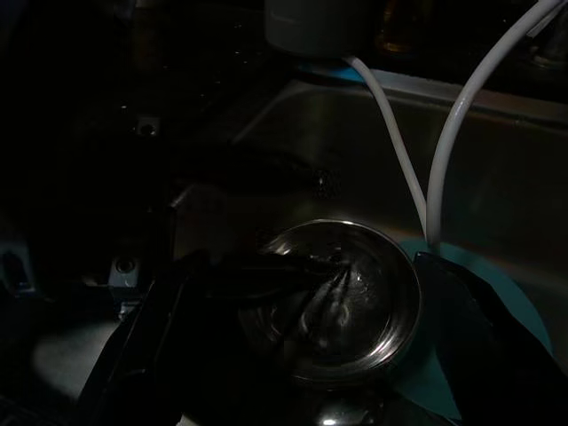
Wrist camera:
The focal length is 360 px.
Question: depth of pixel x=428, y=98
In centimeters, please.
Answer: About 38.9 cm.

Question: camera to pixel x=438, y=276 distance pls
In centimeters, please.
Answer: About 9.3 cm.

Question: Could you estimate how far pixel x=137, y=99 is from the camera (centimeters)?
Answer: About 28.2 cm.

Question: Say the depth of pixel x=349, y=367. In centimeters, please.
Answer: About 31.7 cm.

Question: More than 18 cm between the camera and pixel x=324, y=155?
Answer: Yes.

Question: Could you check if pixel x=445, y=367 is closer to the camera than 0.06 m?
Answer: No.

